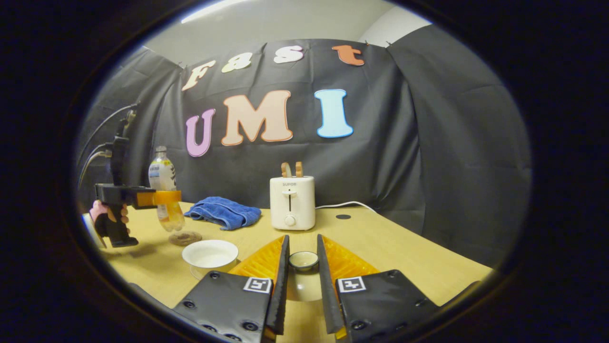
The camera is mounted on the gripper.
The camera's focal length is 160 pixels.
Pixel (292, 94) sits 71.6 centimeters from the camera.
Seen from the camera, pixel (184, 189) lies at a depth of 78.9 centimeters.
Given pixel (283, 107) and pixel (393, 226), the farther one from the lens is pixel (283, 107).
The distance between the camera and pixel (279, 209) comes out to 44.0 centimeters.
The camera is separated from pixel (358, 187) by 71.3 centimeters.
A straight line from pixel (358, 187) to pixel (393, 226) would be 33.1 centimeters long.
The Euclidean distance from pixel (292, 94) to pixel (321, 173) measures 50.2 centimeters.
Pixel (321, 173) sits 72.3 centimeters from the camera.
